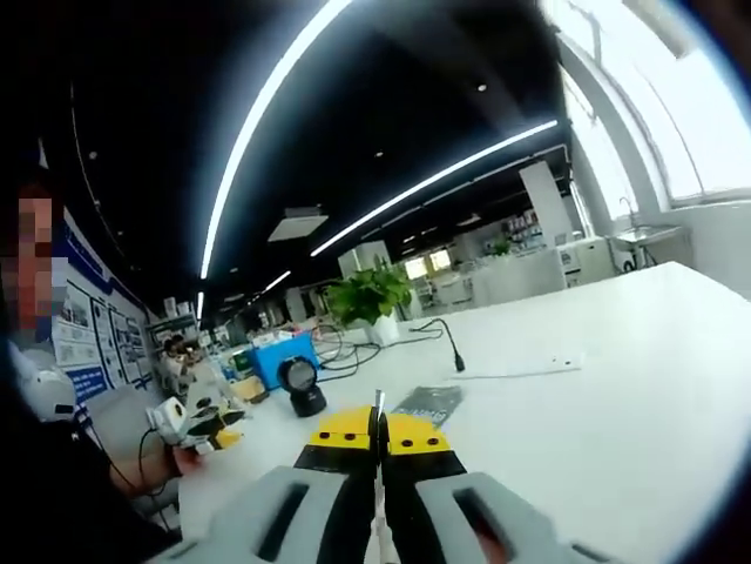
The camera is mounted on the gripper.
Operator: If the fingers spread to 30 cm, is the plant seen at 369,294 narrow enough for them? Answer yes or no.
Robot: yes
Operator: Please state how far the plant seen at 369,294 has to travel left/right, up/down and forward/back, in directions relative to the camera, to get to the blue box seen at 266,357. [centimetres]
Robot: left: 33.8 cm / down: 21.4 cm / back: 20.0 cm
